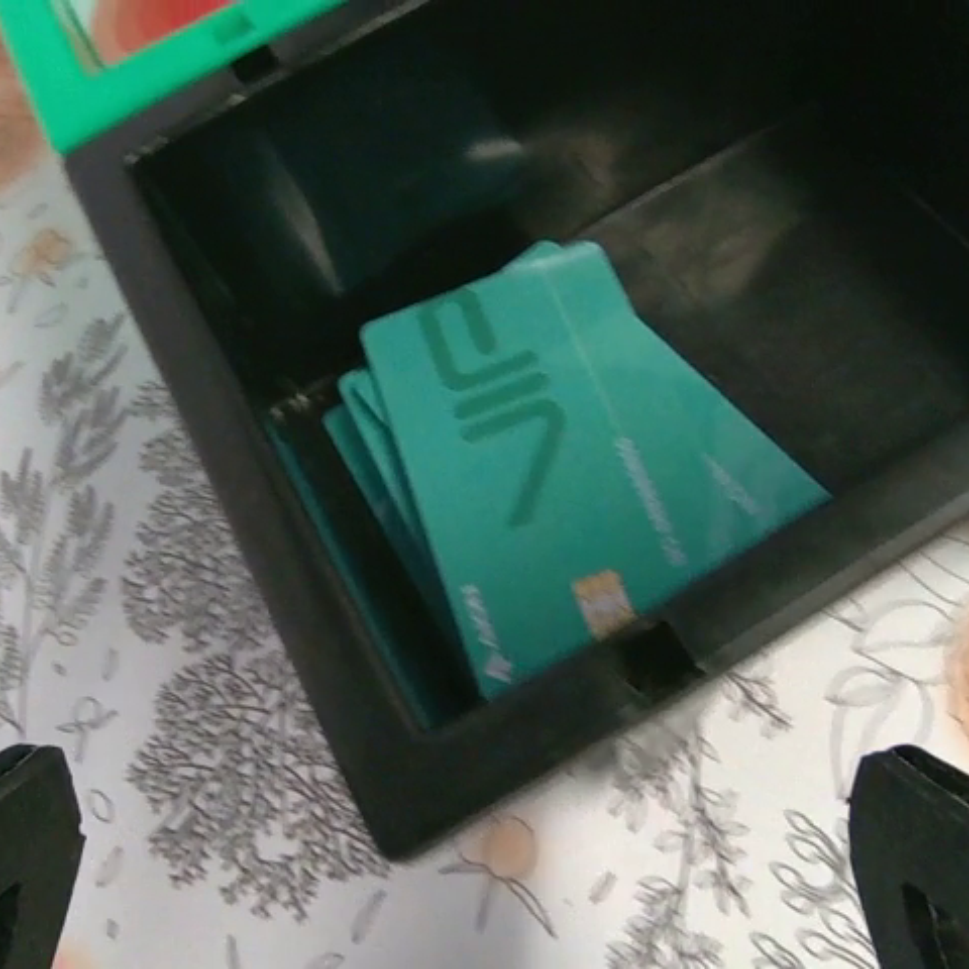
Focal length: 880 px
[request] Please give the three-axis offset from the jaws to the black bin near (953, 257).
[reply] Relative to the gripper's fingertips, the black bin near (953, 257) is positioned 105 millimetres to the right, 36 millimetres up and 120 millimetres forward.
